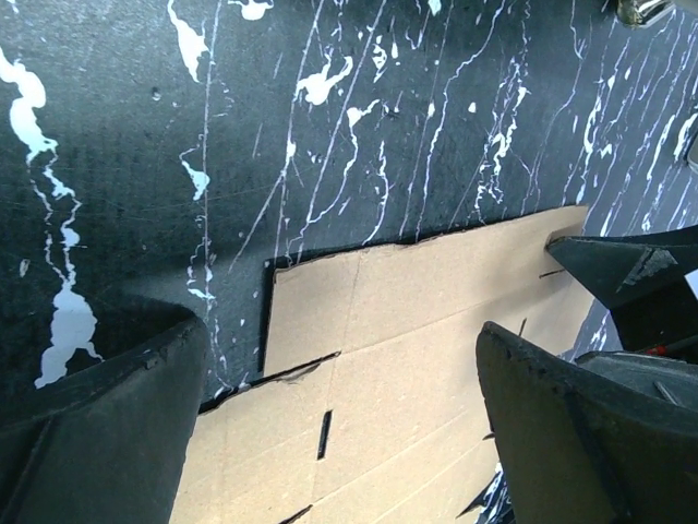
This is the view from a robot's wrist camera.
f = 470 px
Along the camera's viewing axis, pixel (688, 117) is 0.401 m out.
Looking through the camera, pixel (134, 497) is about 0.096 m away.
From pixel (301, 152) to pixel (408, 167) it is 0.053 m.
